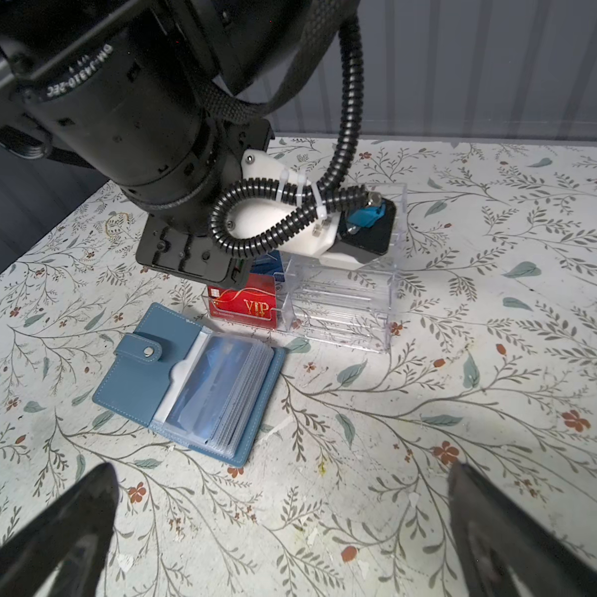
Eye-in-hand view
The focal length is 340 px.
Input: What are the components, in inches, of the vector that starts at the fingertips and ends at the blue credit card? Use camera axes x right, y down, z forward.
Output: [-2.6, 1.0, 7.8]
